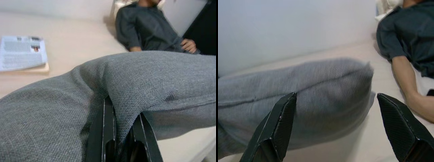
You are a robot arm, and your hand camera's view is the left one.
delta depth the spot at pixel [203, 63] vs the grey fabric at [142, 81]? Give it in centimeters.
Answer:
approx. 4.6 cm
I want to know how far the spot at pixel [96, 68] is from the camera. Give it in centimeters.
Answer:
approx. 13.0 cm
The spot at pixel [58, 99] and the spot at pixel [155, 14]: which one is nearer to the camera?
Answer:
the spot at pixel [58, 99]
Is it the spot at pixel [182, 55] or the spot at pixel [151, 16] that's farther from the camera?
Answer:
the spot at pixel [151, 16]
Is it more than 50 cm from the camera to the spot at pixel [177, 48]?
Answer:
yes
